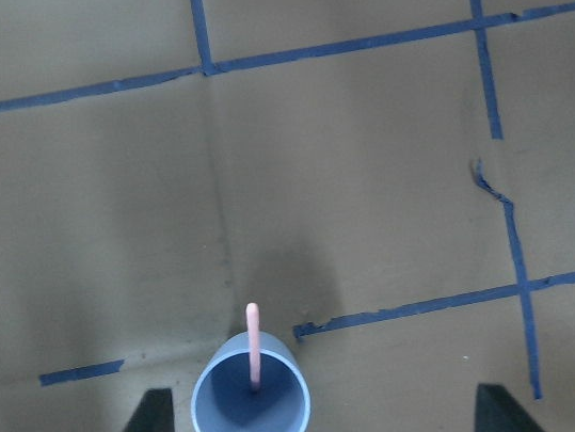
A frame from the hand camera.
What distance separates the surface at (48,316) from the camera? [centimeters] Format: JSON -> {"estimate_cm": 42.6}
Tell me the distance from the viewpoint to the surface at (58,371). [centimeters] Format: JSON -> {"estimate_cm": 42.7}
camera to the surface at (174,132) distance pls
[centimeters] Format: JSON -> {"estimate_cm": 42.7}
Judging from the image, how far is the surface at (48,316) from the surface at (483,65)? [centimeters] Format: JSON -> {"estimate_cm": 43.8}
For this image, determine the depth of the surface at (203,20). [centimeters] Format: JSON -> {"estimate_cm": 42.6}
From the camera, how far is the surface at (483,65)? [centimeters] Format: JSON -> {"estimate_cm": 43.4}
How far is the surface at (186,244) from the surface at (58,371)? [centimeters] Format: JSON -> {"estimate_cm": 15.6}
